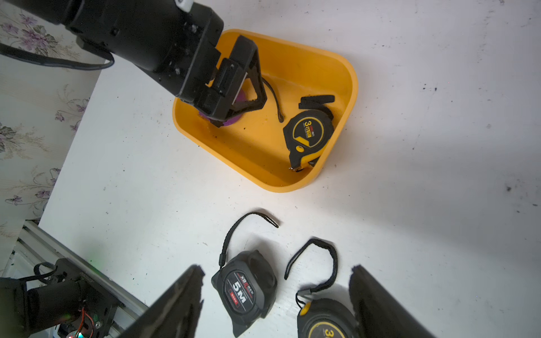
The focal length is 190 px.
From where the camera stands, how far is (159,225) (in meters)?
0.330

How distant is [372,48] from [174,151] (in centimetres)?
36.1

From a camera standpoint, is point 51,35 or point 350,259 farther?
point 51,35

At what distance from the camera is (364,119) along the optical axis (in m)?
0.250

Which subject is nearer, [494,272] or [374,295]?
[374,295]

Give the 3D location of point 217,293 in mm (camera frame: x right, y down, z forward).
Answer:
(-78, 165, 267)

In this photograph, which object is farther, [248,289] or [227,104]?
[248,289]

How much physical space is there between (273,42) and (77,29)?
0.197m

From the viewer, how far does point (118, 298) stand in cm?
32.5

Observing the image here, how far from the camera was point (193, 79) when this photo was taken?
0.159 m

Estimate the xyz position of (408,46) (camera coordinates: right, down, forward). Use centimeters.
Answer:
(18.2, -15.0, 25.2)

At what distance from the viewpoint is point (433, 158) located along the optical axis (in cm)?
21.5

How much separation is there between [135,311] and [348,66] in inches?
17.84

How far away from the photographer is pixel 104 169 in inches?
16.44

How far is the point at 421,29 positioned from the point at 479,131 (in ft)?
0.475

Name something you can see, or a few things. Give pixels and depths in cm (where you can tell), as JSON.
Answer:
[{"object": "purple tape measure", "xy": [233, 121]}, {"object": "yellow-black tape measure", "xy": [324, 322], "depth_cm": 18.4}]

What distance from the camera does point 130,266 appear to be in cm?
33.2

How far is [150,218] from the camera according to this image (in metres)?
0.340
